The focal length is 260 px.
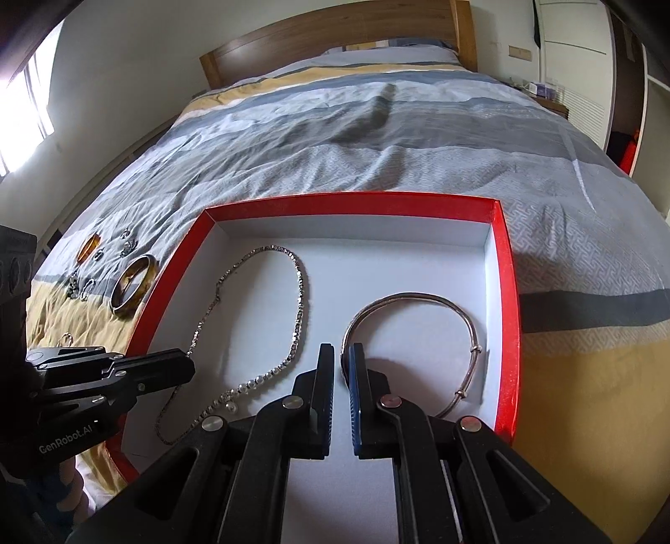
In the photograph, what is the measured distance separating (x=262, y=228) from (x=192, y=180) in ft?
0.83

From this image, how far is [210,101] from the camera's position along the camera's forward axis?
1079mm

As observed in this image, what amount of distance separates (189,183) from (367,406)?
0.40 m

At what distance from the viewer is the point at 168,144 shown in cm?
80.7

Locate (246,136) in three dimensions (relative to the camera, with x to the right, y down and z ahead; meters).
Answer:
(-0.188, -0.295, 0.425)

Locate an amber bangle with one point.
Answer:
[134,285]

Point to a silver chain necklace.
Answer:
(300, 301)

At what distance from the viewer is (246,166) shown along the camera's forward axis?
0.964ft

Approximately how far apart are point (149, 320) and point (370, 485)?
0.16 metres

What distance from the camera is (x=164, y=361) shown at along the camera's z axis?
0.12m

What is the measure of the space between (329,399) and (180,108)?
2.55 meters

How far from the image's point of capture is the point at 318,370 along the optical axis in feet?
0.32

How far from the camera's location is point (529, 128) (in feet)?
0.78

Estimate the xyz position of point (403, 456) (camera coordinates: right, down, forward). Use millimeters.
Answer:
(16, 45, 55)

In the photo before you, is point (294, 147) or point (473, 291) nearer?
point (473, 291)

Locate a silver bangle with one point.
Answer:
(420, 297)

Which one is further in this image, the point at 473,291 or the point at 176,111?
the point at 176,111

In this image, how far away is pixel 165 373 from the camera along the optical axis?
0.12 m

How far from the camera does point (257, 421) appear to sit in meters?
0.07
